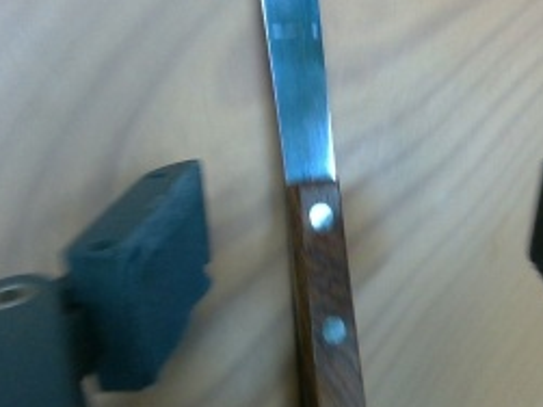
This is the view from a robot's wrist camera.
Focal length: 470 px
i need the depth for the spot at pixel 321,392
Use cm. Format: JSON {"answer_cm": 9.5}
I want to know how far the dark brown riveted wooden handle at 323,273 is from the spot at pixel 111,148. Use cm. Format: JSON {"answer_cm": 5.7}
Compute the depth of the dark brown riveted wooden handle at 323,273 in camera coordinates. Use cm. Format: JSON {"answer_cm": 9.8}
